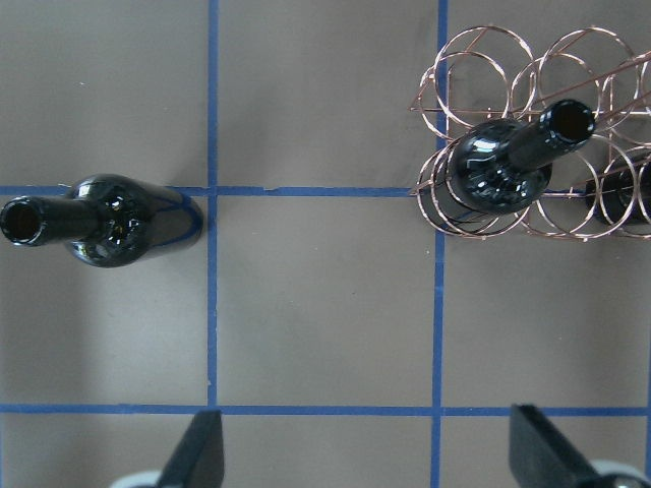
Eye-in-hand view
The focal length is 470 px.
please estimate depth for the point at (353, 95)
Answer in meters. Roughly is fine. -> The point at (353, 95) is at a depth of 0.50 m.
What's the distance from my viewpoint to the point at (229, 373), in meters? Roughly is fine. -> In this image, the depth of the point at (229, 373) is roughly 0.51 m.
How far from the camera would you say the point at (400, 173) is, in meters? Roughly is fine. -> The point at (400, 173) has a depth from the camera of 0.50 m.
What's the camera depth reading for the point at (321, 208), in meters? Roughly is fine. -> From where the picture was taken, the point at (321, 208) is about 0.50 m away.
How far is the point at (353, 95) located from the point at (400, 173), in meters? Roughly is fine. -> The actual distance between the point at (353, 95) and the point at (400, 173) is close to 0.10 m.
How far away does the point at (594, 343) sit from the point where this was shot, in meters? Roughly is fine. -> The z-distance from the camera to the point at (594, 343) is 0.51 m.
